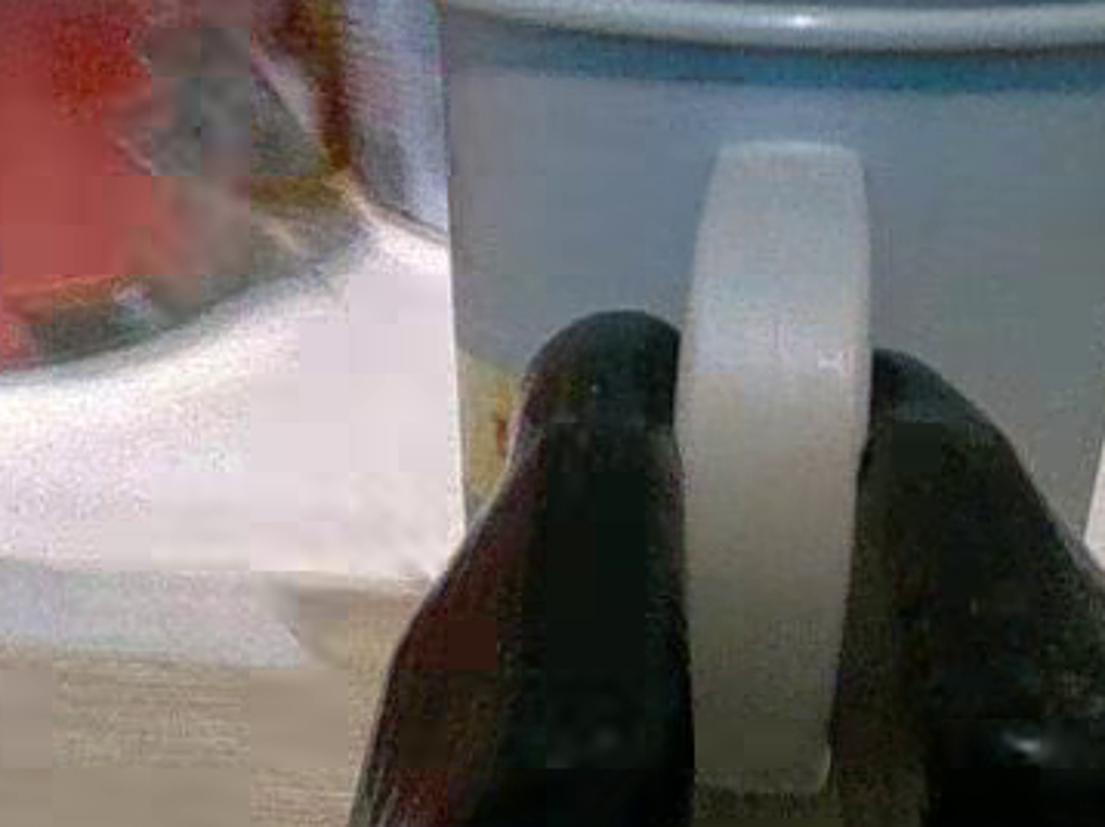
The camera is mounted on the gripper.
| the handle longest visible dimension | 48 mm |
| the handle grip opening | 10 mm |
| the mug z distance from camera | 99 mm |
